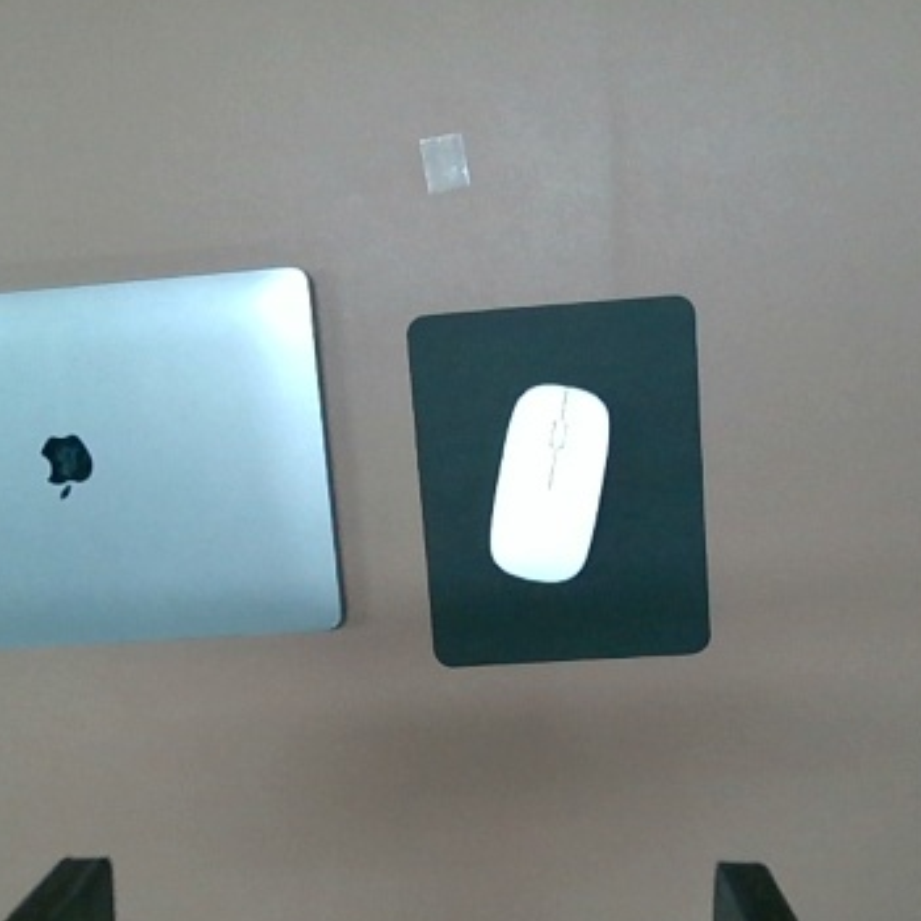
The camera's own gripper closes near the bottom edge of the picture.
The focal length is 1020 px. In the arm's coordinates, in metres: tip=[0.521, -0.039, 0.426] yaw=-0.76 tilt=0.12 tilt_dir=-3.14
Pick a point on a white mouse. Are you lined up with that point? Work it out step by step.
White mouse: pixel (552, 476)
Where the gripper would land: (526, 483)
Gap right in the image: about 0.015 m
Gap up in the image: about 0.003 m
Image right, in the arm's axes = (cos(yaw), sin(yaw)) = (cos(-0.76), sin(-0.76)) = (0.725, -0.689)
Image up, in the arm's axes = (-sin(yaw), cos(yaw)) = (0.689, 0.725)
Move = gap right * image right + gap up * image up = 0.015 * (0.725, -0.689) + 0.003 * (0.689, 0.725) = (0.013, -0.008) m
Target = tip + move = (0.521, -0.039) + (0.013, -0.008) = (0.534, -0.047) m
Distance to move = sqrt(0.013^2 + (-0.008)^2) = 0.015 m
Lined up (within 0.02 m)? 0.015 < 0.02, so yes
